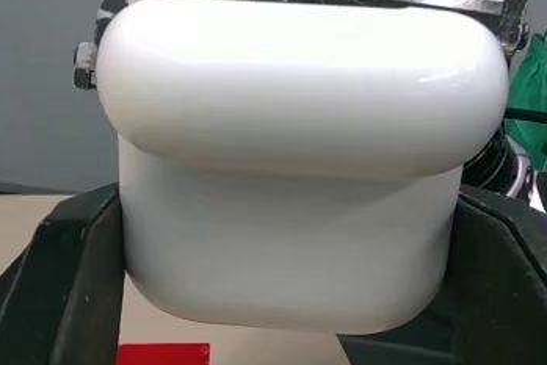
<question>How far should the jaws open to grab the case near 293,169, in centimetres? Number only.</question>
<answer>4.9</answer>
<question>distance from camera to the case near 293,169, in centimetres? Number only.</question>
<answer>7.8</answer>
